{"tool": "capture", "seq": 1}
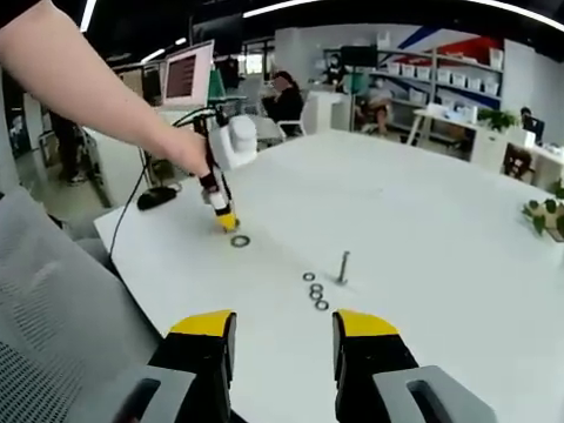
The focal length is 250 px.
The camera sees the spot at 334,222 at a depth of 50 cm.
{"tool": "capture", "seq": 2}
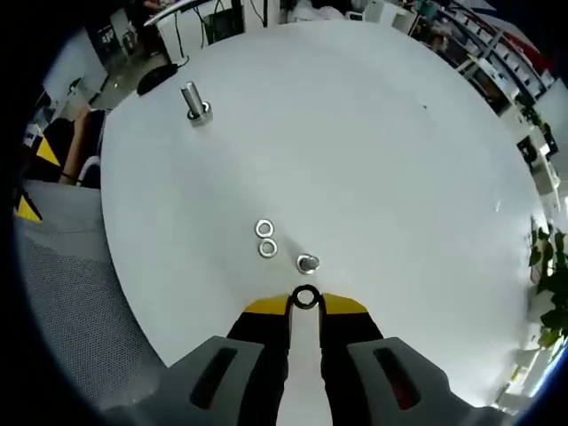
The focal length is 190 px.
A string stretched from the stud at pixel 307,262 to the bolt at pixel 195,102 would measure 24 cm.
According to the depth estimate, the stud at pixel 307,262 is 18 cm from the camera.
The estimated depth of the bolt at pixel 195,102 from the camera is 18 cm.
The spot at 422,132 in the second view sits 24 cm from the camera.
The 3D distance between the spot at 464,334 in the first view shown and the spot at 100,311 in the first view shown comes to 49 cm.
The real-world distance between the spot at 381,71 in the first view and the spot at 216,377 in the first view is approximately 595 cm.
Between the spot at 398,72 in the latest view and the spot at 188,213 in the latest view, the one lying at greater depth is the spot at 398,72 in the latest view.
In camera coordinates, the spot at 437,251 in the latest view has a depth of 19 cm.
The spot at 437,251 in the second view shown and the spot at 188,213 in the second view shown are 31 cm apart.
